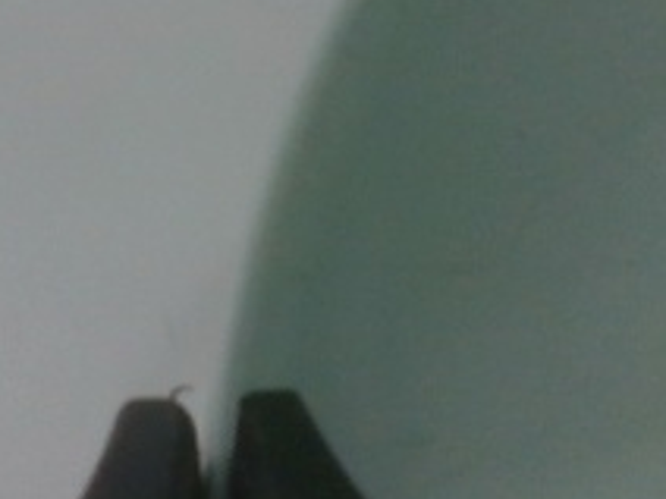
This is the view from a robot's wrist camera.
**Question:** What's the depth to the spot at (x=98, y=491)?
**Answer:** I'd say 3.9 inches.

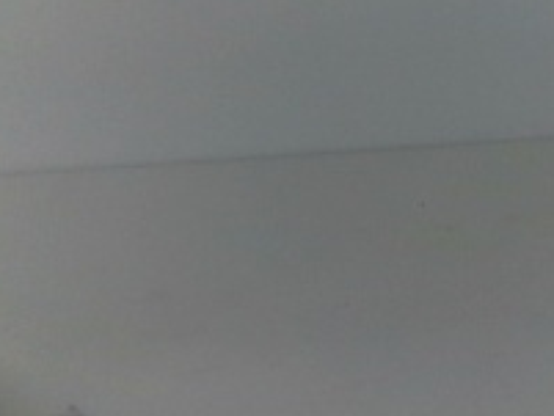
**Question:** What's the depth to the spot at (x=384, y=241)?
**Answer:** I'd say 22.1 inches.

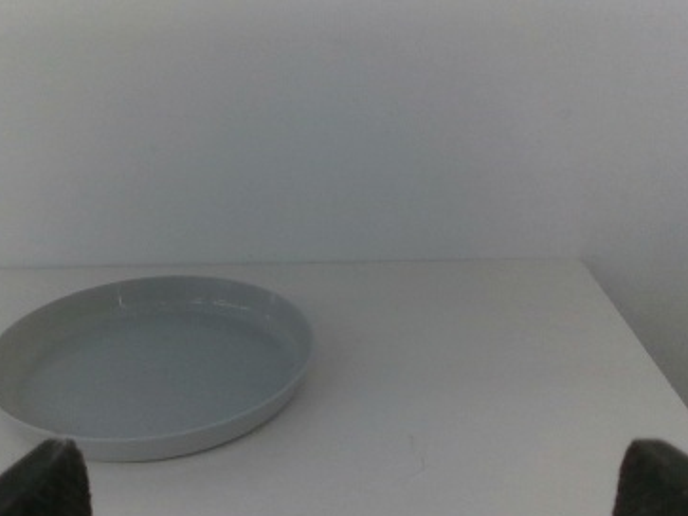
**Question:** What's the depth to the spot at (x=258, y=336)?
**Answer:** I'd say 21.1 inches.

